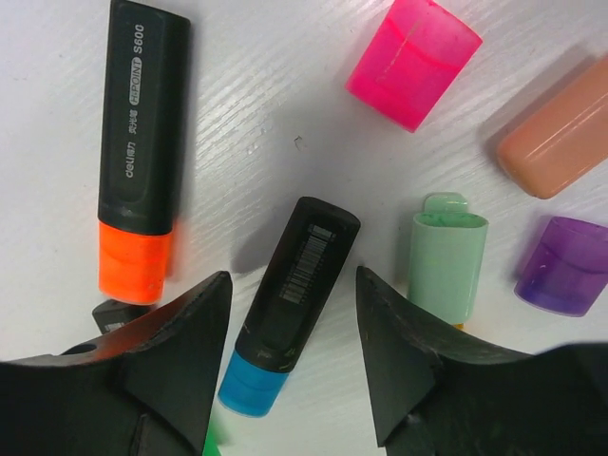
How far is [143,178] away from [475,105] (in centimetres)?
11.1

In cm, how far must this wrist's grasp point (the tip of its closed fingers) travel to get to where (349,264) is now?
2.3

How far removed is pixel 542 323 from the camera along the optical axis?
0.15m

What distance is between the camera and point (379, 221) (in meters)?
0.14

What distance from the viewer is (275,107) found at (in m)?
0.12

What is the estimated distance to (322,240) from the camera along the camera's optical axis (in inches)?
5.18

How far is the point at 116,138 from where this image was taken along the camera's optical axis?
0.400 ft

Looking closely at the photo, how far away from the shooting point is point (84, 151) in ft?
0.46

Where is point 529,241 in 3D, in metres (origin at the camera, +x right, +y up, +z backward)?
(0.081, -0.004, -0.134)

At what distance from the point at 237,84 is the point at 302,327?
0.299ft

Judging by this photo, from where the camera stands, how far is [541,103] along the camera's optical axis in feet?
0.38

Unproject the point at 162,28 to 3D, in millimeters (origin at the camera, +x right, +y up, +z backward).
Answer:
(-42, 59, -109)

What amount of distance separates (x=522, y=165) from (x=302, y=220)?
0.07m

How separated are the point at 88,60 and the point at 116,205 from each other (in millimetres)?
50

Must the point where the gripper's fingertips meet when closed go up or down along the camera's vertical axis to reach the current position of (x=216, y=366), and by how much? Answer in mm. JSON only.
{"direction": "down", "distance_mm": 26}

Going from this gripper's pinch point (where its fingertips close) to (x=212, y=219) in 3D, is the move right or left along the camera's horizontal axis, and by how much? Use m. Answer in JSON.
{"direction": "left", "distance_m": 0.031}

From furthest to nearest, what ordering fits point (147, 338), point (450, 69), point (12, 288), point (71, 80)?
1. point (12, 288)
2. point (71, 80)
3. point (450, 69)
4. point (147, 338)

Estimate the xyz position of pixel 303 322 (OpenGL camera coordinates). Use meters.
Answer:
(-0.001, -0.036, -0.145)

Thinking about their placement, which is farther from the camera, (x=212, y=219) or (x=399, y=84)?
(x=212, y=219)

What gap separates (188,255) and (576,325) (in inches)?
6.21

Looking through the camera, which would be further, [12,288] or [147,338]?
[12,288]

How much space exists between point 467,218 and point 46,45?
0.15m

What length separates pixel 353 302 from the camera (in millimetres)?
154

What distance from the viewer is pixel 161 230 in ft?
0.45

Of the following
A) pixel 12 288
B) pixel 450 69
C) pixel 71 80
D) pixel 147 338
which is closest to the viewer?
pixel 147 338

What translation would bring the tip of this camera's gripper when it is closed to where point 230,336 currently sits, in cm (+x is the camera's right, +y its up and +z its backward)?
(-2.9, -2.9, -2.1)

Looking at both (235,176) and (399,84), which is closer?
(399,84)
